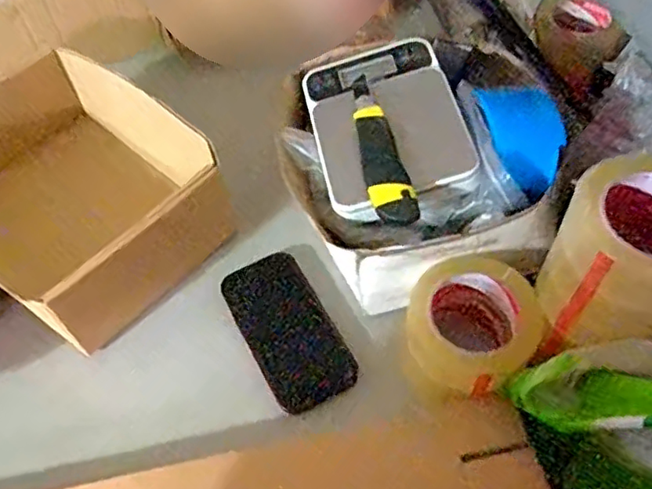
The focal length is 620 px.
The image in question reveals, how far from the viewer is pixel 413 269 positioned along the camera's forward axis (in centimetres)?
55.6

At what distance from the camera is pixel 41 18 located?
2.619 feet

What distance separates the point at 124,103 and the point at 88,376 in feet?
1.147

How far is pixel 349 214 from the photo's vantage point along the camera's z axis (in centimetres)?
58.8

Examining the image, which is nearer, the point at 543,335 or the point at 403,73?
the point at 543,335

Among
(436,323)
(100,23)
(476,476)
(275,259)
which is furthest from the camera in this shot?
(100,23)

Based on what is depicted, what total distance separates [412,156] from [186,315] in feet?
0.970

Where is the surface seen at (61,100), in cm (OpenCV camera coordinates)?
(-31.0, -16.8, 73.0)

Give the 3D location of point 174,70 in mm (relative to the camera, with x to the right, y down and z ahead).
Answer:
(-223, -256, 918)

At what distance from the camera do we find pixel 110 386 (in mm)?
628

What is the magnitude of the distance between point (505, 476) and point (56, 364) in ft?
1.429

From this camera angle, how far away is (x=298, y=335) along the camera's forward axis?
1.959 ft

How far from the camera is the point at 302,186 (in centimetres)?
64.7

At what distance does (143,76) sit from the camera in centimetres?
90.3

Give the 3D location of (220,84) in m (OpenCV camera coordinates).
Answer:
(-0.159, -0.242, 0.940)

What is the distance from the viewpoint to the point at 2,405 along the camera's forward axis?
0.605 metres

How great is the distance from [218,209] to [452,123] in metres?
0.265

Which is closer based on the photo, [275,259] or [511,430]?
[511,430]

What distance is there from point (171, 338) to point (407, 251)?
276mm

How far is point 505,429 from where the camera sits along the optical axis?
51.0cm

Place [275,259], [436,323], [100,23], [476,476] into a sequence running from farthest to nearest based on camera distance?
[100,23] → [275,259] → [436,323] → [476,476]

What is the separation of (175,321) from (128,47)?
1.453ft

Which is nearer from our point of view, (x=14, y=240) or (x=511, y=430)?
(x=511, y=430)
